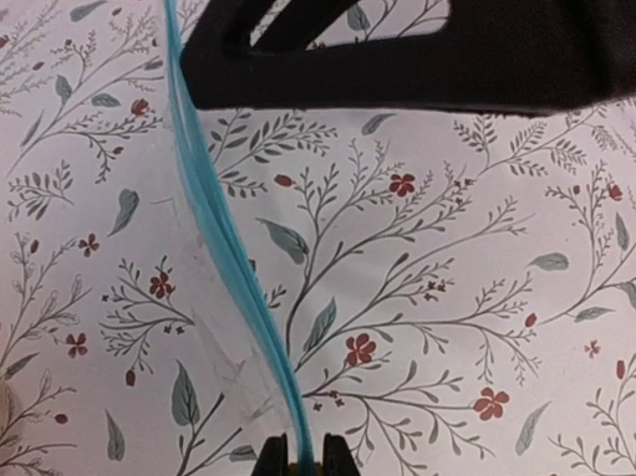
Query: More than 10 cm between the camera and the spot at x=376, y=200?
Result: Yes
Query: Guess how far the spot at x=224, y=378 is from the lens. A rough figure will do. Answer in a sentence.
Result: The image puts the spot at x=224, y=378 at a depth of 19 cm.
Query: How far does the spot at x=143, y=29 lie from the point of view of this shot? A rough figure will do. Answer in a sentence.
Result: From the lens, the spot at x=143, y=29 is about 25 cm away.
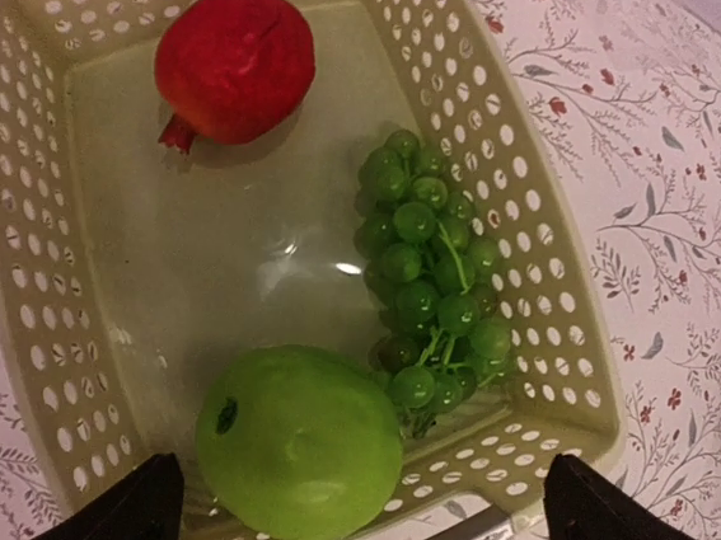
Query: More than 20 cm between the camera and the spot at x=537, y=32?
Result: Yes
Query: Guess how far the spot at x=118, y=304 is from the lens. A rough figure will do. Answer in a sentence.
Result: The image puts the spot at x=118, y=304 at a depth of 19 cm.
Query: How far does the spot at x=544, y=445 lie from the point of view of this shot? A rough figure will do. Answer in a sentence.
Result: From the lens, the spot at x=544, y=445 is about 17 cm away.
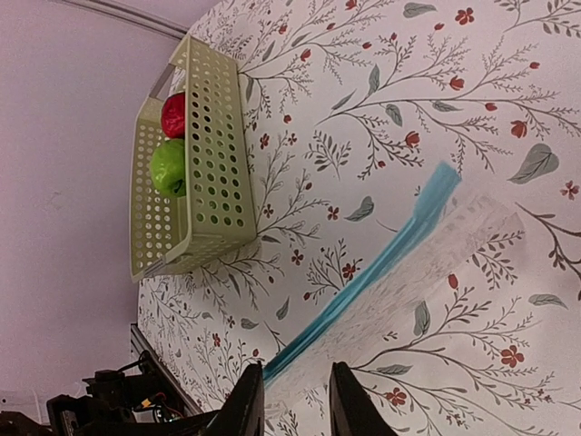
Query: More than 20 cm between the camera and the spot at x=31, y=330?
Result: Yes
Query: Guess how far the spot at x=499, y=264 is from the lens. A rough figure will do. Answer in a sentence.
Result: The image puts the spot at x=499, y=264 at a depth of 15 cm.
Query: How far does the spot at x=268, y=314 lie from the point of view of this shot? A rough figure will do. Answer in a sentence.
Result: From the lens, the spot at x=268, y=314 is about 30 cm away.
